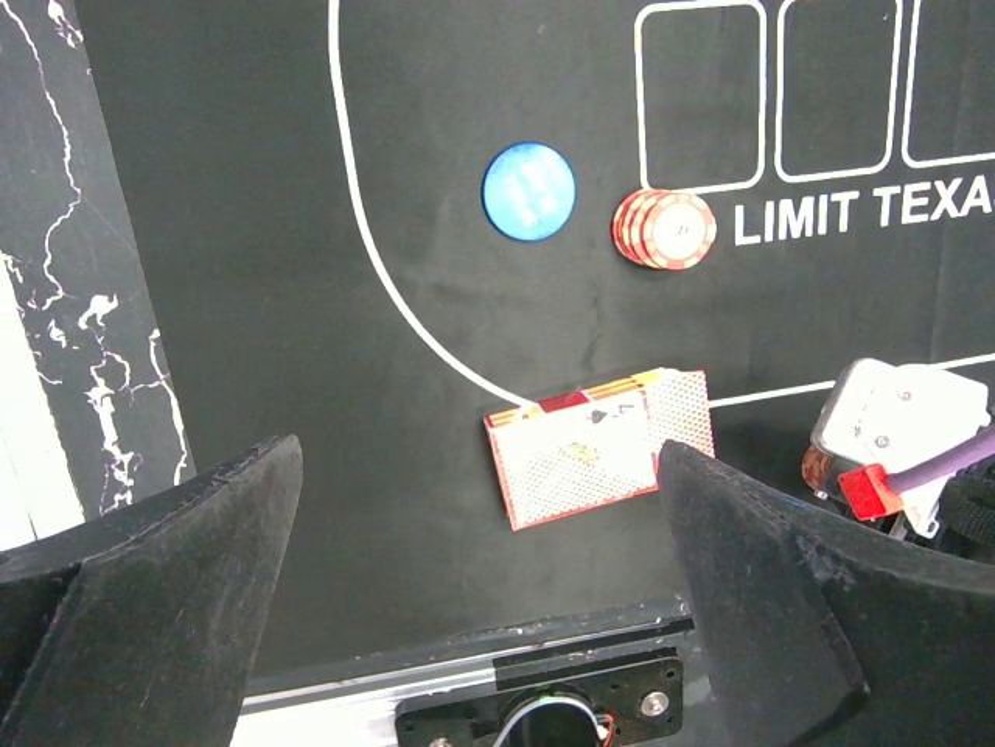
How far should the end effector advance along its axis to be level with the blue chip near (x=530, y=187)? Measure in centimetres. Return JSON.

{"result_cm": 19.6}

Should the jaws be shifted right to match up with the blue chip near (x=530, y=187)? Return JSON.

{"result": true}

